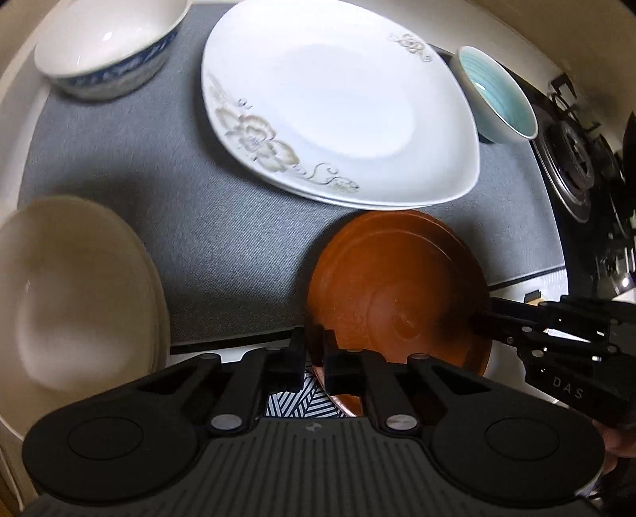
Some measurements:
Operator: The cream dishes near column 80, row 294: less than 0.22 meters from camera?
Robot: yes
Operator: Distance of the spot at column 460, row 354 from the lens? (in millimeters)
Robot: 188 millimeters
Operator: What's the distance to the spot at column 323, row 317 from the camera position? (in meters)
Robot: 0.158 meters
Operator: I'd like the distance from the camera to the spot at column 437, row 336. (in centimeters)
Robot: 18.7 centimeters
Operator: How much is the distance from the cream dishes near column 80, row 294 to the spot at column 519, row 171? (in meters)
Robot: 0.394 meters
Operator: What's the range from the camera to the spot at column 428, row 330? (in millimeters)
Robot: 186 millimeters
